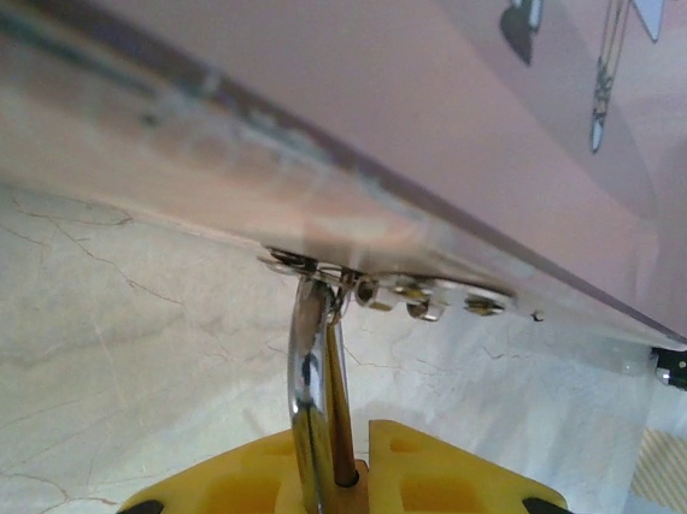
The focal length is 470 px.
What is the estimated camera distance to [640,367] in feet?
1.640

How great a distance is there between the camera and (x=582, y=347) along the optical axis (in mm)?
351

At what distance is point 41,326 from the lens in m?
0.096

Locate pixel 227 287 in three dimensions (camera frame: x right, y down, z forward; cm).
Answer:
(-3.1, 0.8, 12.7)

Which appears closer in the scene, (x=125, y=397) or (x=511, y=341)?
(x=125, y=397)

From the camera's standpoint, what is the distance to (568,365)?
334 millimetres

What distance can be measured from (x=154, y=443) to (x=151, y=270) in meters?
0.044

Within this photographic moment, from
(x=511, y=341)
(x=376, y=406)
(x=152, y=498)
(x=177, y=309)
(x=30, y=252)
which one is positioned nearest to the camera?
(x=152, y=498)

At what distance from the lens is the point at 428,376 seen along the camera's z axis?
20.4cm

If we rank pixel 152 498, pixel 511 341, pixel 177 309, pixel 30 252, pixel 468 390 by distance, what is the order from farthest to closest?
pixel 511 341, pixel 468 390, pixel 177 309, pixel 30 252, pixel 152 498

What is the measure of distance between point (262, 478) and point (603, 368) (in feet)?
1.338

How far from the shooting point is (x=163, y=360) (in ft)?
0.381

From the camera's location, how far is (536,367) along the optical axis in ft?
0.961

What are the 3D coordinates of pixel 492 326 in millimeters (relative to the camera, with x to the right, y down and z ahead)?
(76, 36, 242)

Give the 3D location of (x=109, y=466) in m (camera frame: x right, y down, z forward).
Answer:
(-0.056, 0.050, 0.109)

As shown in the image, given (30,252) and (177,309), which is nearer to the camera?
(30,252)

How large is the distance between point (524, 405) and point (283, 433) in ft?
0.806

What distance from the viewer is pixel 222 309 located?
127mm

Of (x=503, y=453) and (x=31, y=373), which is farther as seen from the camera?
(x=503, y=453)

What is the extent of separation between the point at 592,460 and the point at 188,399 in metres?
0.419

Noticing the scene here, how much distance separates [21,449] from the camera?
0.314 ft

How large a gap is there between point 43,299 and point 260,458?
5.9cm

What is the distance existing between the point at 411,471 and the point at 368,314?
10.1cm
